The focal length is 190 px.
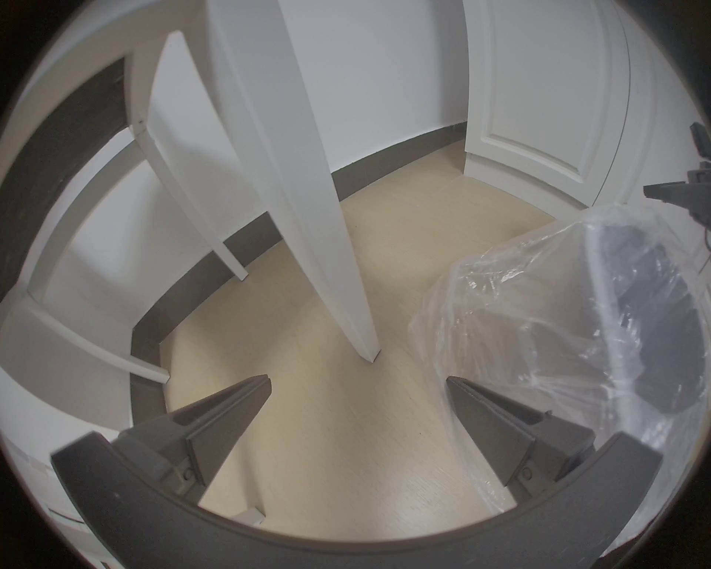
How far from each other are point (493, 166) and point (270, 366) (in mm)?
766

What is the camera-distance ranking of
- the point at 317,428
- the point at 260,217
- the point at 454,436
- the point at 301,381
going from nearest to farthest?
the point at 454,436 < the point at 317,428 < the point at 301,381 < the point at 260,217

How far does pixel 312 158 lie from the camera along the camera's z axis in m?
0.065

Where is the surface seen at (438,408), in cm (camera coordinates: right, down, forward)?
(11.4, 16.9, 22.4)

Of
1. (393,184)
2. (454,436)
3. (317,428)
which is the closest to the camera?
(454,436)

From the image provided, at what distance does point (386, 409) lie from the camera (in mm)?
237

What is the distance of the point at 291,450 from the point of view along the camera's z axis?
0.219 meters

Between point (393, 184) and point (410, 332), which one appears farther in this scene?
point (393, 184)

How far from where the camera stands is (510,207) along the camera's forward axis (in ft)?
1.390

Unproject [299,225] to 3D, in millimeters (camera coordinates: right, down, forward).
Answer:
(-24, -26, 79)

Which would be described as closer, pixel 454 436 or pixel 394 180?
pixel 454 436

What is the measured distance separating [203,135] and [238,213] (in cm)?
19.0

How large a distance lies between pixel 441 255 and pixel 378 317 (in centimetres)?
18.9

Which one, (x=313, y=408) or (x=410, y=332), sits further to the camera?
(x=410, y=332)

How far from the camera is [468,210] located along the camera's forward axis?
44.0cm

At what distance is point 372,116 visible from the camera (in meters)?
0.444

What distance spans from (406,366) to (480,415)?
0.218m

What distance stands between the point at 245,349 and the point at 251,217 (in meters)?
0.305

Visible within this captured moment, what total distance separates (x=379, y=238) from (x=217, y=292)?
0.440 metres

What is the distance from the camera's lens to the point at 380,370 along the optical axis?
10.67 inches

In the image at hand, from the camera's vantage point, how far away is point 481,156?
1.447 ft

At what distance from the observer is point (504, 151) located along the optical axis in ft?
1.219

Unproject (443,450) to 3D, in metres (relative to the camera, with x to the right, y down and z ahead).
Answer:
(0.116, 0.217, 0.189)
